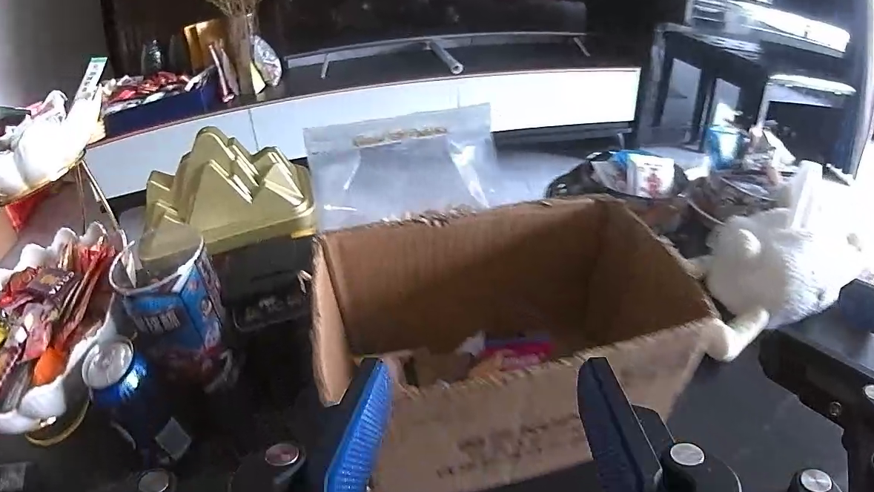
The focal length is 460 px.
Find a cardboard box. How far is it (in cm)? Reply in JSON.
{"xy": [583, 271], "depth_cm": 39.8}
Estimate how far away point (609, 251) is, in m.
0.371
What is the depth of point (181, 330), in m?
0.311
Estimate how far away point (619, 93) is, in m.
1.501
